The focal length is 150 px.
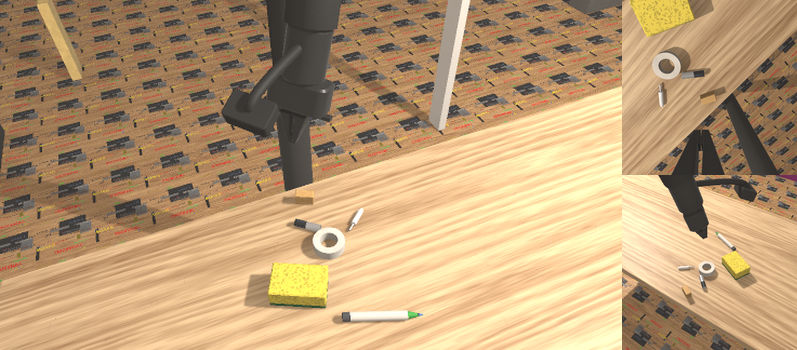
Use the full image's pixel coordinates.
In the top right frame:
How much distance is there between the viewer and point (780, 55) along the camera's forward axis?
3.879ft

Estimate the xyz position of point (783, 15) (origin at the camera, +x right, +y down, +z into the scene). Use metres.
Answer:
(0.159, -0.153, 0.317)

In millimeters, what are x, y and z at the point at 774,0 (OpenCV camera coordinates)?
(134, -179, 303)

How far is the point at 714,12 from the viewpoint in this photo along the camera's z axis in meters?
0.302

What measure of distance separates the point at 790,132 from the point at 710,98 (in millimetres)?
1494

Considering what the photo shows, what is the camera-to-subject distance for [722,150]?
1504 millimetres

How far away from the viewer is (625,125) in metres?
0.381

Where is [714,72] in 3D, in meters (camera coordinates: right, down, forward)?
(0.013, -0.034, 0.351)

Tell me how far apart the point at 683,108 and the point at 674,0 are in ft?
0.770

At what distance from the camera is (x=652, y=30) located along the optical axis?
0.892 feet

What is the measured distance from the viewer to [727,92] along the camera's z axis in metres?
0.374

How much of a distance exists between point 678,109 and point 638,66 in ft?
0.437

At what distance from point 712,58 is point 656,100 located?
0.543ft

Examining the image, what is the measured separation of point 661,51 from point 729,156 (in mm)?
1484

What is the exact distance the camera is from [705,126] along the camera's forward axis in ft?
4.508

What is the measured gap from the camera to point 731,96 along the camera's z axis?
1037mm

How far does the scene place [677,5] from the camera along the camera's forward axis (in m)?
0.260
